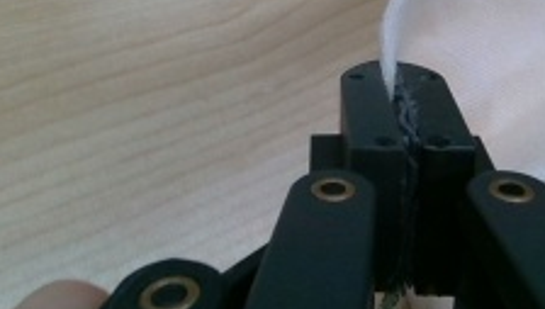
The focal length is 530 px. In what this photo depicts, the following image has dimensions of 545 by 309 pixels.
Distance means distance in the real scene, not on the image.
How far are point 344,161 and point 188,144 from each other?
80 millimetres

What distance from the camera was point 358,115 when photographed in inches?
3.54

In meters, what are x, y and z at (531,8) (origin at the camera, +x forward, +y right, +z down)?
(0.134, 0.071, -0.040)

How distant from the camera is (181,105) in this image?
16.5cm

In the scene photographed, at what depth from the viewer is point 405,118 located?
0.301 ft

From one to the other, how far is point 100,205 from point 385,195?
3.64 inches

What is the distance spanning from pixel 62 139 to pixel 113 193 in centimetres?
2.3

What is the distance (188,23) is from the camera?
0.18 m

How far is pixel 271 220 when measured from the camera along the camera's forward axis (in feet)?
0.50

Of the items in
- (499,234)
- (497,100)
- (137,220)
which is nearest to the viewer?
(499,234)

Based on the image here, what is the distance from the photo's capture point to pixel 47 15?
17.7 centimetres

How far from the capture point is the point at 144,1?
0.18 metres

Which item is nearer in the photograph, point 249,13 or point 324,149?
point 324,149

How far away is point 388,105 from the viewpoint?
0.09 meters

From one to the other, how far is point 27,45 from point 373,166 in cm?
13.3

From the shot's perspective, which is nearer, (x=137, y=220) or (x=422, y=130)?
(x=422, y=130)

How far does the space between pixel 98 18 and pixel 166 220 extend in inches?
2.95

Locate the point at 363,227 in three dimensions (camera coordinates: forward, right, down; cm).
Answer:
(6.7, 1.2, 0.9)

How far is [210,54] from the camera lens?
0.17 meters

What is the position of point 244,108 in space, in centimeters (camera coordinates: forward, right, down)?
(16.7, -0.8, -1.5)

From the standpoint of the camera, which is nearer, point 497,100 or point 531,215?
point 531,215

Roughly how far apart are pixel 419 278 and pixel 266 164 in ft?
0.26

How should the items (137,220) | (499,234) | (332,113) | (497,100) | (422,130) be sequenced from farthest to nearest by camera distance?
(332,113) → (137,220) → (497,100) → (422,130) → (499,234)
